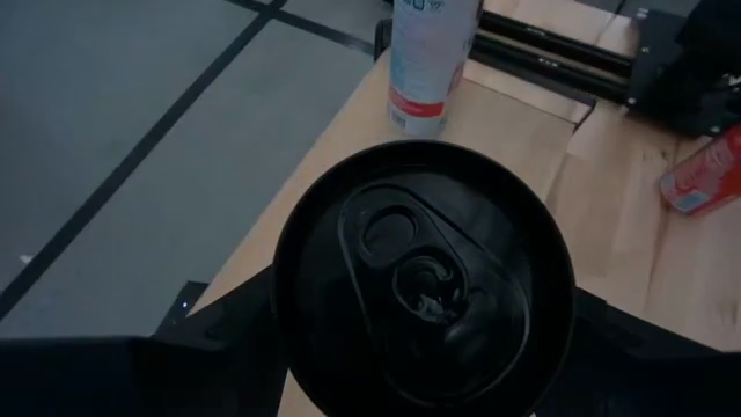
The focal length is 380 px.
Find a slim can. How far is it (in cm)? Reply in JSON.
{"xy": [433, 30], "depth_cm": 23.3}
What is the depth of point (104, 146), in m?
1.480
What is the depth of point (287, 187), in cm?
31.3
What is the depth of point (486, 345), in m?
0.070
